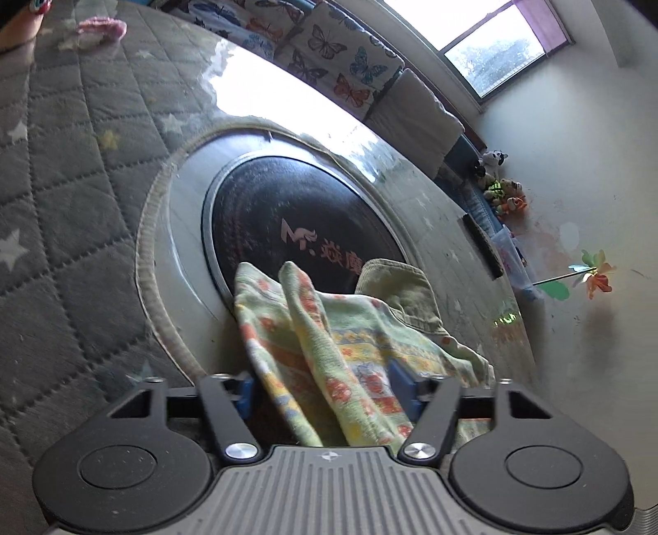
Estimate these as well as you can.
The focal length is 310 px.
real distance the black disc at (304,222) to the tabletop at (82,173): 186 mm
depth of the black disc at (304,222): 263 mm
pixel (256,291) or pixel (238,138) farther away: Pixel (238,138)
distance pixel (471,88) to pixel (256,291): 3084 mm
